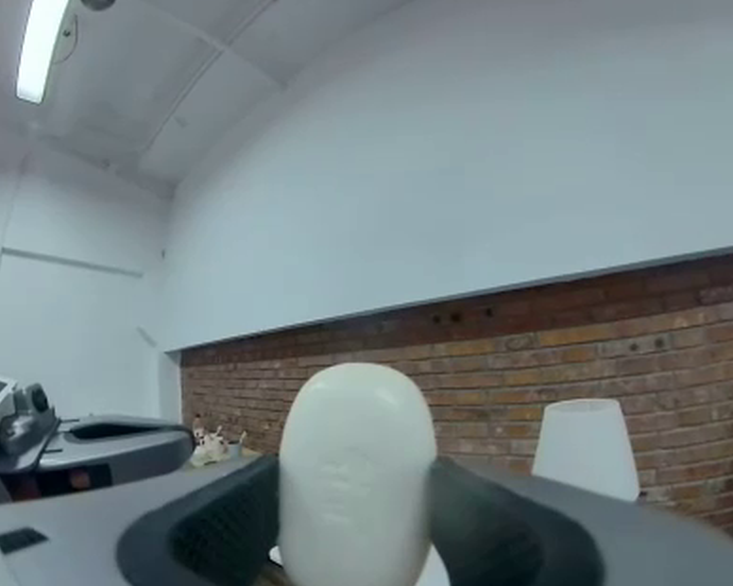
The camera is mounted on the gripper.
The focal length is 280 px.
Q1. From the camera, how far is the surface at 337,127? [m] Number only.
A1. 1.297

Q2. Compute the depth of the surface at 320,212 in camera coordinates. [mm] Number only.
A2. 1246

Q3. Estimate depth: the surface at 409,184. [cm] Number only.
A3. 102.5

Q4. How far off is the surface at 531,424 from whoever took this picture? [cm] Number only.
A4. 77.7

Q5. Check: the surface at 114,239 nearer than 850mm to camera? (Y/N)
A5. N

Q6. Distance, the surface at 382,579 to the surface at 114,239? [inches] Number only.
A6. 115.7

